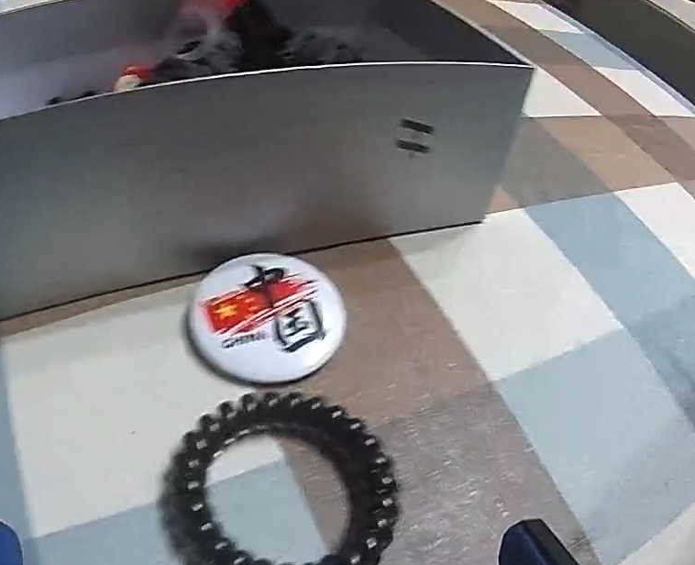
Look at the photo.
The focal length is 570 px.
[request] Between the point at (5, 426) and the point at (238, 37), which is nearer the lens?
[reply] The point at (5, 426)
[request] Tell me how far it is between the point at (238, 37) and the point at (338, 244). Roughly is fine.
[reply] 82 mm
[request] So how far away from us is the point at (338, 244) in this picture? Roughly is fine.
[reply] 184 mm
